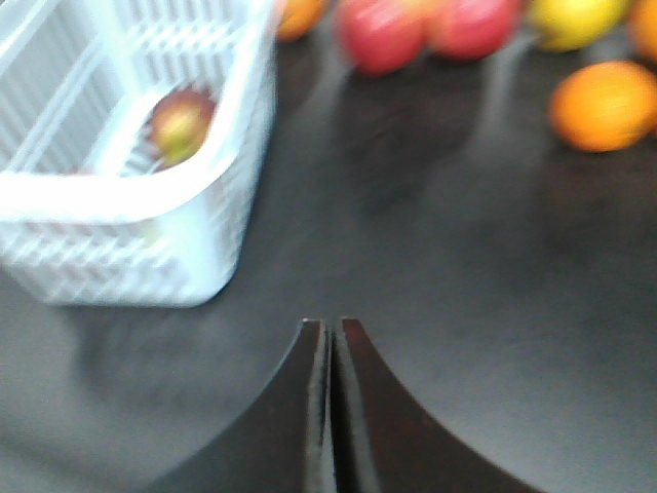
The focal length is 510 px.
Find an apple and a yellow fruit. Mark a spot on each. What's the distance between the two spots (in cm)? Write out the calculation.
Apple: at (380, 33), depth ~ 46.1 cm
Yellow fruit: at (567, 25), depth ~ 47.0 cm
Difference across the image ~ 17.1 cm
Depth difference = 47.0 - 46.1 = 0.9 cm
Distance = sqrt(difference across the image**2 + depth difference**2) = sqrt(17.1**2 + 0.9**2) = 17.1 cm
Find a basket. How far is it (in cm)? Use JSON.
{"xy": [99, 230], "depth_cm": 30.5}
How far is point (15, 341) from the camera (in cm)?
37.5
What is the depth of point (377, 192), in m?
0.457
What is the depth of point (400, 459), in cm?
6.6
